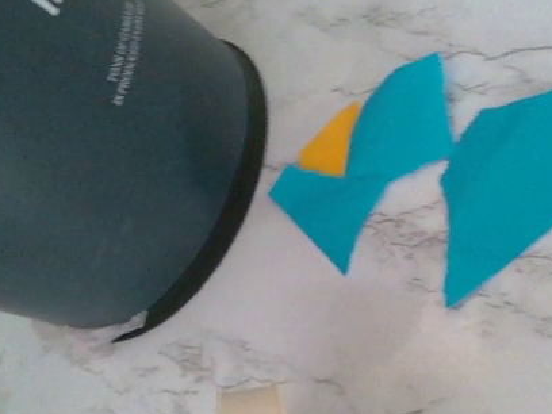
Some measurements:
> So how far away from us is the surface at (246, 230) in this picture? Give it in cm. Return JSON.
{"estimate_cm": 30.9}
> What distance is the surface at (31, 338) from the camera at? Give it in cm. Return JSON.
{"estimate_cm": 42.2}
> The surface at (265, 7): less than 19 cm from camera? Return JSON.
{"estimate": false}
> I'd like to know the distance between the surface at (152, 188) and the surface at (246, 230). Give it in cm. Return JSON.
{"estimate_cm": 6.2}
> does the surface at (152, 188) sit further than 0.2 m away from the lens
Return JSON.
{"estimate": true}
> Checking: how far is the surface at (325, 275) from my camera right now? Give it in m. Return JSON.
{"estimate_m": 0.262}
